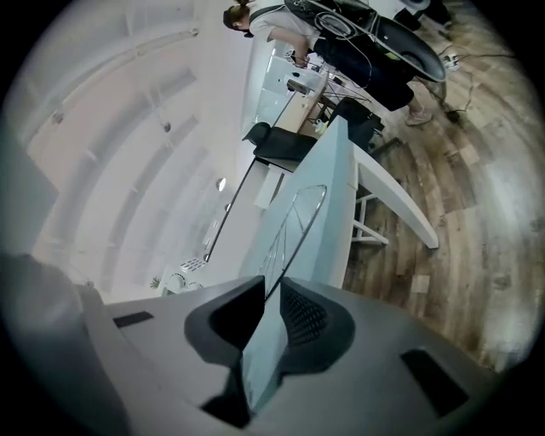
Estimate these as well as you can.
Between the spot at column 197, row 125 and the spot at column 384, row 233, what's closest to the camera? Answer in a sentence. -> It's the spot at column 384, row 233.
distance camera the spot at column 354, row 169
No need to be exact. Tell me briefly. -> Around 0.21 meters.
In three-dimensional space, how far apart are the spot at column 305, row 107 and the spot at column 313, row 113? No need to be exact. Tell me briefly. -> Just about 0.31 meters.
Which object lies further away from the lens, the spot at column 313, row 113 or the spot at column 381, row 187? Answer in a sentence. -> The spot at column 313, row 113 is more distant.
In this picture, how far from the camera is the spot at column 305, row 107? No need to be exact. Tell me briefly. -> 1.25 meters or so.
